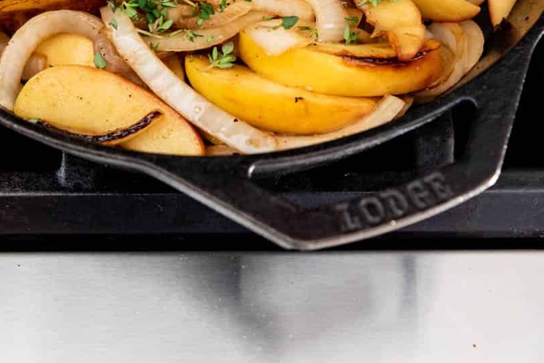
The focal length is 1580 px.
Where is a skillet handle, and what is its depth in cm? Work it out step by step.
Pixel: (366, 206)
Edge pixels: (209, 206), (504, 144)
Size in the image = √((504 − 209)² + (206 − 144)²) = 301 px
True size ≈ 10.5 cm
Distance = focal length × true size / size in the image = 1580 × 10.5 / 301 = 55.1 cm
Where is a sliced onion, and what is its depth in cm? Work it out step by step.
Pixel: (182, 90)
Edge pixels: (102, 17), (267, 152)
Size in the image = √((267 − 102)² + (152 − 17)²) = 213 px
True size ≈ 8.4 cm
Distance = focal length × true size / size in the image = 1580 × 8.4 / 213 = 62.3 cm
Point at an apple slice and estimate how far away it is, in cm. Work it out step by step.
Pixel: (343, 67)
Edge pixels: (241, 57), (437, 74)
Size in the image = √((437 − 241)² + (74 − 57)²) = 197 px
True size ≈ 7.8 cm
Distance = focal length × true size / size in the image = 1580 × 7.8 / 197 = 62.6 cm
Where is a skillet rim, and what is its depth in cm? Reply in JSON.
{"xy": [224, 162], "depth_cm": 55.8}
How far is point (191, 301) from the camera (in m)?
0.602
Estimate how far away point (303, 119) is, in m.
0.616
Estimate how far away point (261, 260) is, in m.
0.612
